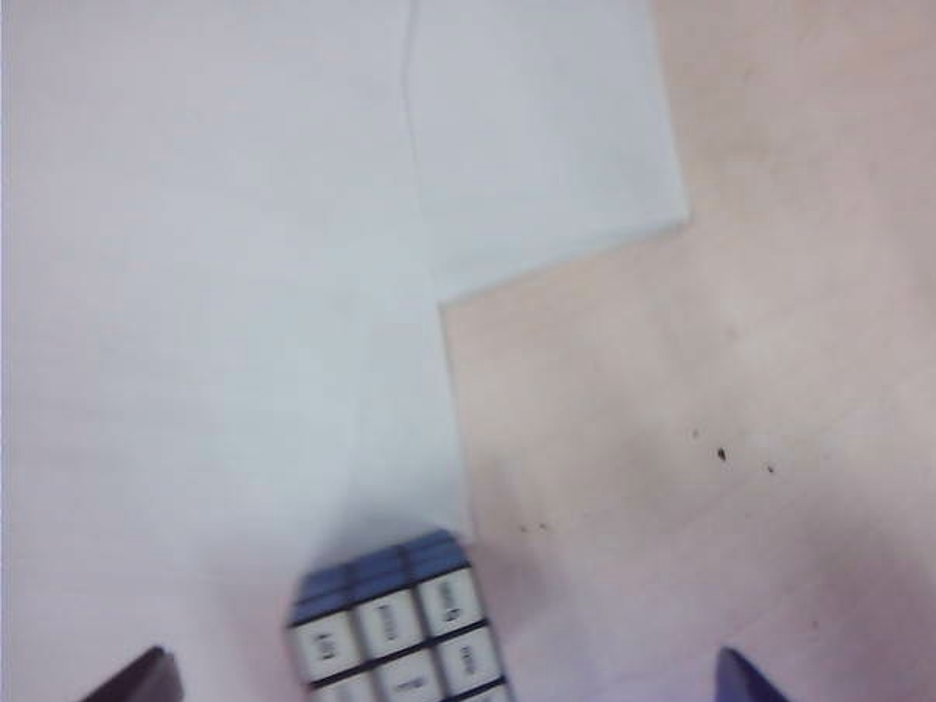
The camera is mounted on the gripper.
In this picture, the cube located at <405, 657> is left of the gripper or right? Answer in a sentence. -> Relative to my fingers, the cube located at <405, 657> is on my left.
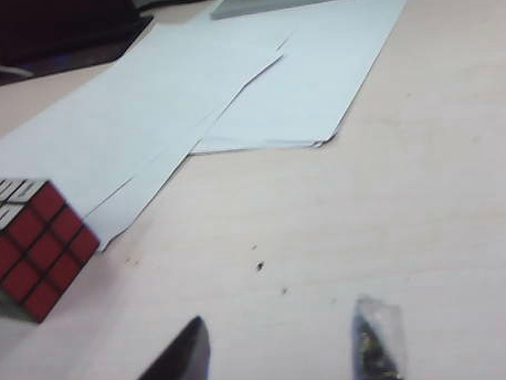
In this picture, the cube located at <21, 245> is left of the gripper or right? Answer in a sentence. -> Relative to my fingers, the cube located at <21, 245> is on my left.
